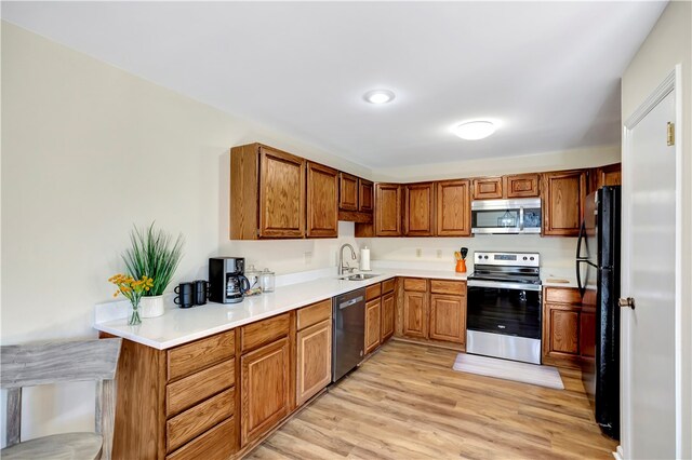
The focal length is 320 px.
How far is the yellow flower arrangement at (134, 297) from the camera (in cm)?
181.0
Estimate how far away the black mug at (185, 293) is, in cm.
220.9
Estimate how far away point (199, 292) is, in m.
2.295
